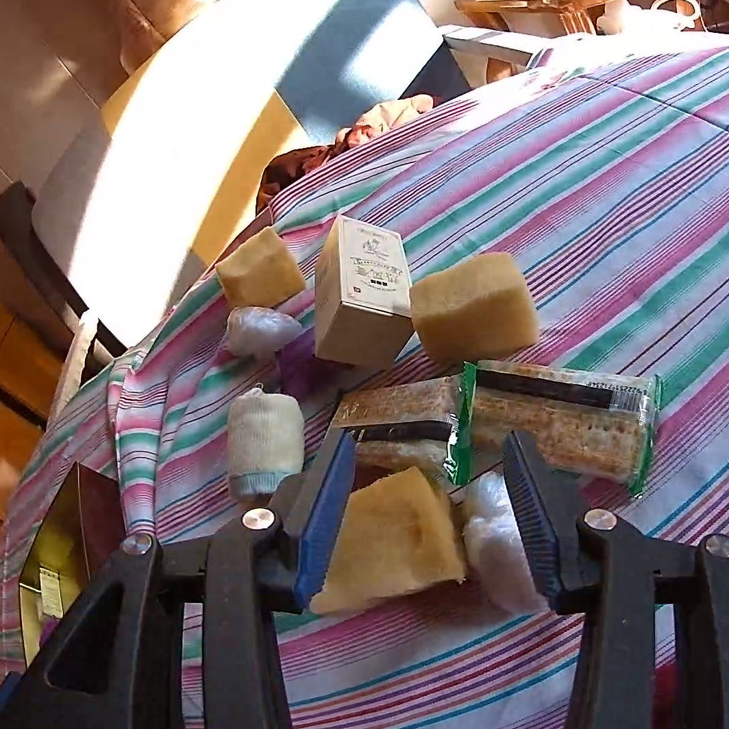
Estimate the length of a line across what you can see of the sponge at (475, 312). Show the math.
Physical size ~ 6.3 cm
Edges: (418, 336), (528, 290)
Size in the image = sqrt((528 - 418)**2 + (336 - 290)**2) = 119 px
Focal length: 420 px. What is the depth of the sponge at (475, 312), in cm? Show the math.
Distance = focal length * physical size / size in the image = 420 * 6.3 / 119 = 22.2 cm
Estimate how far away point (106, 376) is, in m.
0.488
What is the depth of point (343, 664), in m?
0.167
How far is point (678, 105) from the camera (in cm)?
31.9
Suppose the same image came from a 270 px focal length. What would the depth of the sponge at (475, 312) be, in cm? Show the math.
Distance = focal length * physical size / size in the image = 270 * 6.3 / 119 = 14.3 cm
